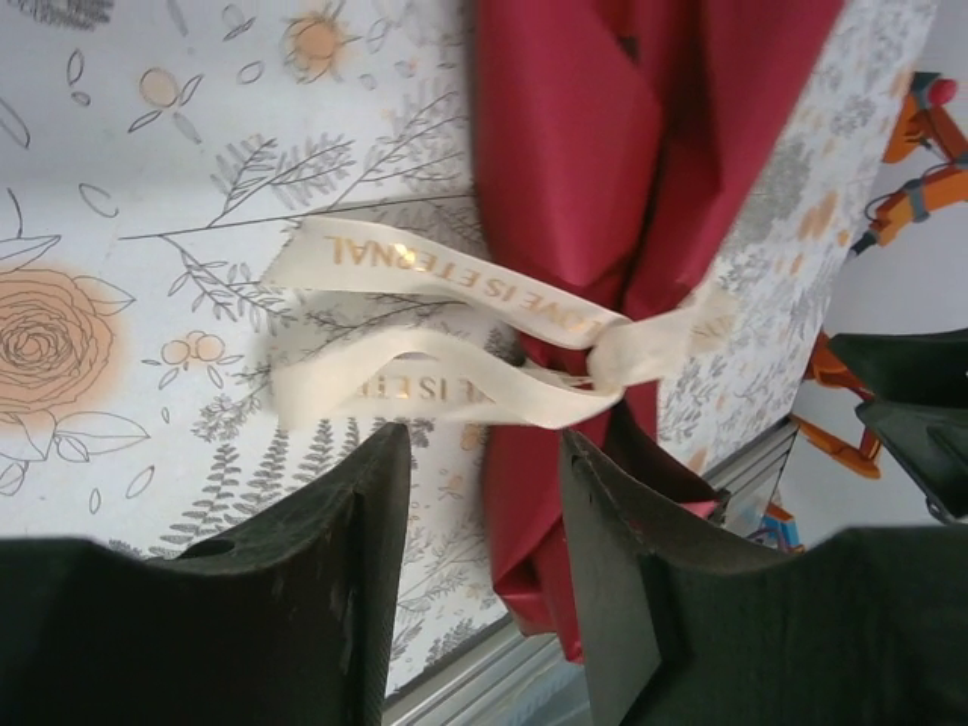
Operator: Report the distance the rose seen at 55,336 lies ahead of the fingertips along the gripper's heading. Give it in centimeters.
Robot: 2.6cm
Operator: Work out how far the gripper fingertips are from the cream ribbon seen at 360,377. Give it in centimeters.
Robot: 9.0cm
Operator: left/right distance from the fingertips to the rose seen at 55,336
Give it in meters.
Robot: left by 0.118m
